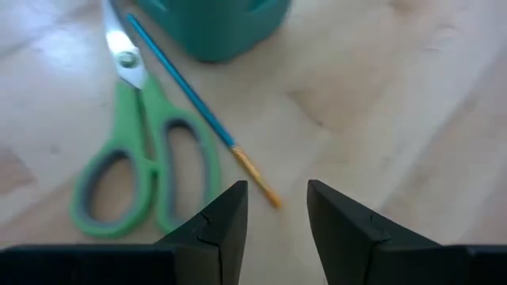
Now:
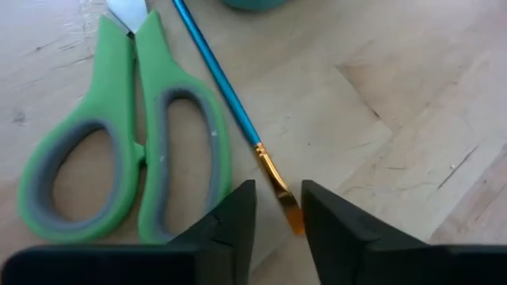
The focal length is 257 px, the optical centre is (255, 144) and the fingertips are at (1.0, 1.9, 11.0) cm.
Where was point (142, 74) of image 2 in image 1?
[146, 115]
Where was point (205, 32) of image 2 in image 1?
[188, 80]
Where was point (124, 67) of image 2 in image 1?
[134, 112]
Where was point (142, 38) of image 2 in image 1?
[145, 92]
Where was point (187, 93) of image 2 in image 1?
[179, 122]
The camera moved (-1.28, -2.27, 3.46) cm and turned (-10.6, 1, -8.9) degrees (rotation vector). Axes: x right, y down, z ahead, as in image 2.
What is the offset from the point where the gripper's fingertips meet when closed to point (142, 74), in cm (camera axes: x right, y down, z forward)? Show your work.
Match in image 1: (146, 115)
Lens distortion: small
Without the rotation = (146, 115) rotated by (10.6, -1, 8.9) degrees = (145, 47)
Parallax in y = 47 - 74 = -27 px
Pixels from centre = 47 - 144 = -97 px
Depth = (focal length * move down - pixels from centre * move ahead) / parallax = (257 * (-2.27) - (-97) * 3.46) / (-27) = (-583.39 - (-335.62)) / (-27) = -247.77 / (-27) = 9.2 cm
Right of the camera = (x - centre x) * depth / focal length = (142 - 255) * 9.2 / 257 = -4.0 cm
Down from the camera = (y - centre y) * depth / focal length = (74 - 144) * 9.2 / 257 = -2.5 cm
Offset = (right, down, depth) - fingertips = (-4.0, -2.5, 9.2) - (1.0, 1.9, 11.0) = (-5.0, -4.4, -1.8) cm
Between the fingers? no
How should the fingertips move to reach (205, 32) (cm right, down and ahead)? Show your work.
Match in image 1: (188, 80)
Lens distortion: small, but there's too little parallax to triangulate reliably
Depth by eye: about 10.5 cm
Right of the camera = (x - centre x) * depth / focal length = (205 - 255) * 10.5 / 257 = -2.0 cm
Down from the camera = (y - centre y) * depth / focal length = (32 - 144) * 10.5 / 257 = -4.6 cm
Offset = (right, down, depth) - fingertips = (-2.0, -4.6, 10.5) - (1.0, 1.9, 11.0) = (-3.0, -6.5, -0.5) cm
Between the fingers? no
